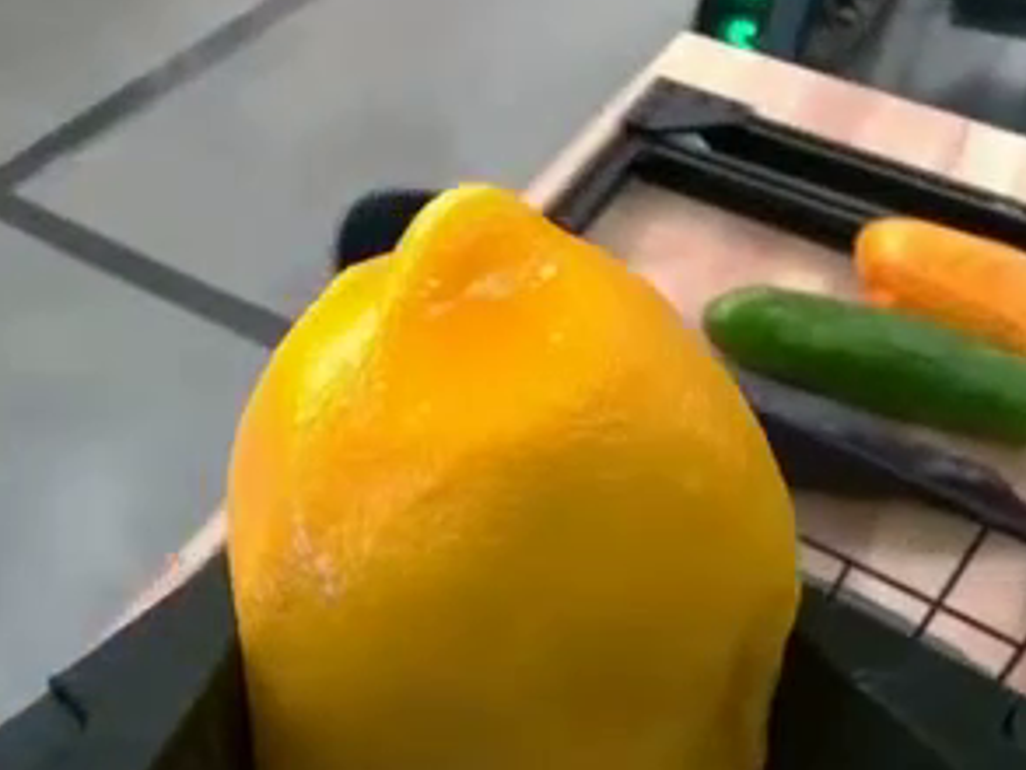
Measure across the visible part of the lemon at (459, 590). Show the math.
Physical size ≈ 4.4 cm
Edge pixels: (237, 618), (797, 548)
Size in pixels = √((797 - 237)² + (618 - 548)²) = 564 px
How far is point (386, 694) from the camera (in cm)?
8.0
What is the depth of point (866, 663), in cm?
8.0
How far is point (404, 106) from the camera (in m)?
2.370
